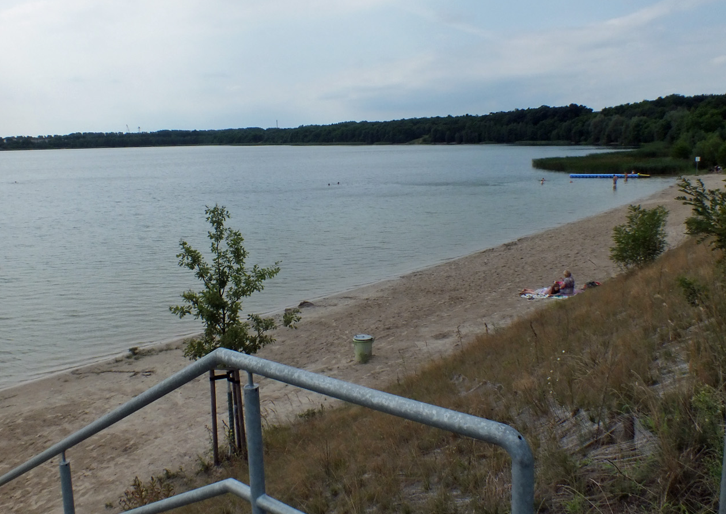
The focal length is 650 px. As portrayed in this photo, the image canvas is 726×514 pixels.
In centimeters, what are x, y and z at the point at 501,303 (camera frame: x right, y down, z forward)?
(410, 136, 1947)

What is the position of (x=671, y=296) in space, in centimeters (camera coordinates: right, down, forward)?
(364, 46, 779)

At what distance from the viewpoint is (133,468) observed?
10427mm

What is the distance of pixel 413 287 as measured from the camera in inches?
937

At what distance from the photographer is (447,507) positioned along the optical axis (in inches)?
165

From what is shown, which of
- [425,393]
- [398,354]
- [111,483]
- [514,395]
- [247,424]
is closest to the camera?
[247,424]

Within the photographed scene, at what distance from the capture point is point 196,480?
9389mm

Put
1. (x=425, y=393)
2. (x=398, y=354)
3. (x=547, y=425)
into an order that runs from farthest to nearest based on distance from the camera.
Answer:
1. (x=398, y=354)
2. (x=425, y=393)
3. (x=547, y=425)

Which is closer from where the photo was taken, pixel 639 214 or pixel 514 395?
pixel 514 395

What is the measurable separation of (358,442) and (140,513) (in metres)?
3.33

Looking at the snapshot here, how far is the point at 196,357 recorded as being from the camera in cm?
1014

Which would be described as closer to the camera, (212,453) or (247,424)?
(247,424)

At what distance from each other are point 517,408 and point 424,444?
2.73ft

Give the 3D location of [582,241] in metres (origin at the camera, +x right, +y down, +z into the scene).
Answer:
(10.45, -0.75, 31.30)

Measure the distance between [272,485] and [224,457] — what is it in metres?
4.20

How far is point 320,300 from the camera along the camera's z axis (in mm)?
22730

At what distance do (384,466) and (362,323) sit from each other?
44.9 ft

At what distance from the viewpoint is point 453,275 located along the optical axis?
25334 millimetres

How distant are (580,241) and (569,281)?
14.5m

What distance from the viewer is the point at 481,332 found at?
48.5 ft

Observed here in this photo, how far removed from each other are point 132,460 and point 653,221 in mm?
12940

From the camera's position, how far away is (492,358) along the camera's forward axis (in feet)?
29.3

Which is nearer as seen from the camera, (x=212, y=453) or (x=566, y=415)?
(x=566, y=415)
